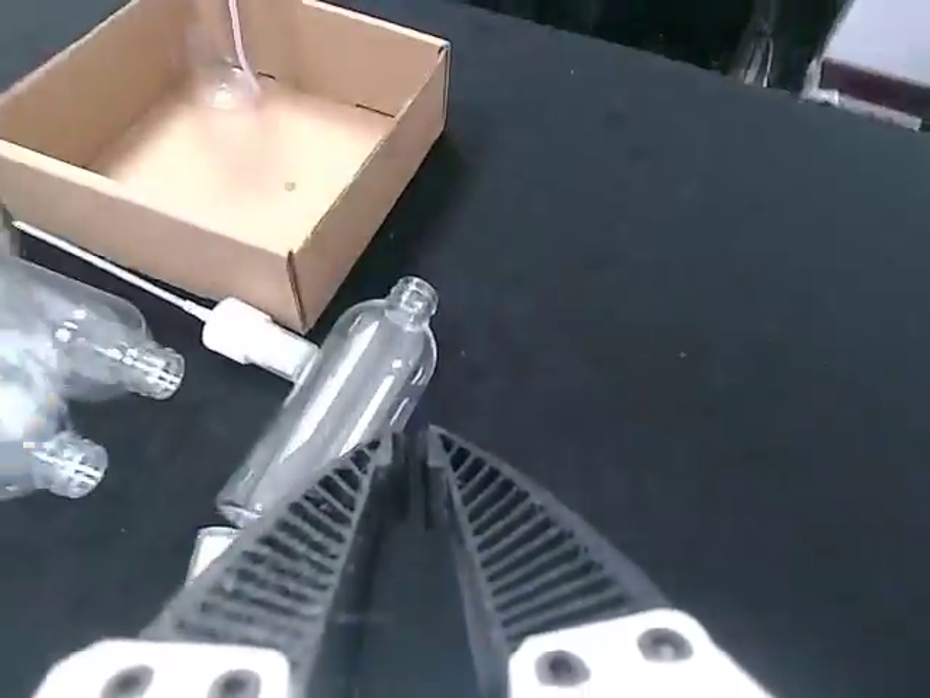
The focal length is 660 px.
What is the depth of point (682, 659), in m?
0.08
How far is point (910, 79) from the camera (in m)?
1.33
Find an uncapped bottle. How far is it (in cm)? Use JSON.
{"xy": [342, 394], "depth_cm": 21.6}
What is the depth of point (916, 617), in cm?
22.0
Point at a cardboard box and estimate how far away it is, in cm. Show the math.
Pixel: (349, 218)
Edge pixels: (39, 66), (399, 195)
Span in pixels = sqrt((399 - 39)^2 + (195 - 66)^2) = 382 px
Actual span: about 15.1 cm
Depth = focal length * actual span / span in pixels = 660 * 15.1 / 382 = 26.1 cm
